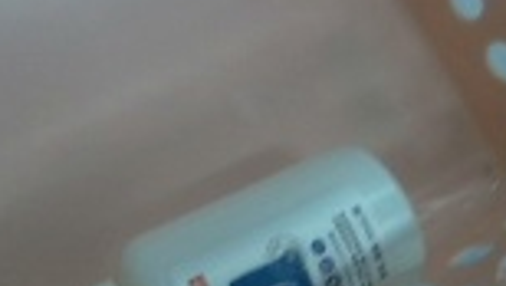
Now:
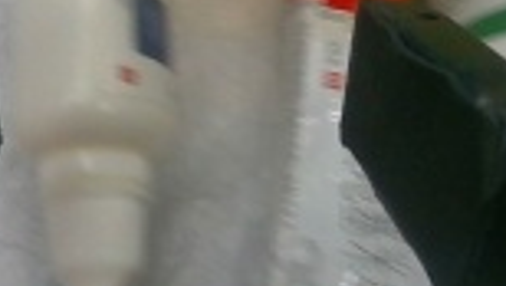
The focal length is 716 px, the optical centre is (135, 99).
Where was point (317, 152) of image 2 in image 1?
out of view
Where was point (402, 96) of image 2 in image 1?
on the gripper
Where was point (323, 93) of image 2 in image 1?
out of view
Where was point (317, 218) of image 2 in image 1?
out of view
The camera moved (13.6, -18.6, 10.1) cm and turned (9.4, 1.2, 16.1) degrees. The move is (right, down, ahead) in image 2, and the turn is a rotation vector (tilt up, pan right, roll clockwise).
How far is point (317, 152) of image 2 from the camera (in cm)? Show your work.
Same point in image 1: out of view, so can't triangulate
Estimated depth ≈ 14.0 cm
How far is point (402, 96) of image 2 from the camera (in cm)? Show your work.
Same point in image 1: it moves with the camera, so can't triangulate
Estimated depth ≈ 9.7 cm
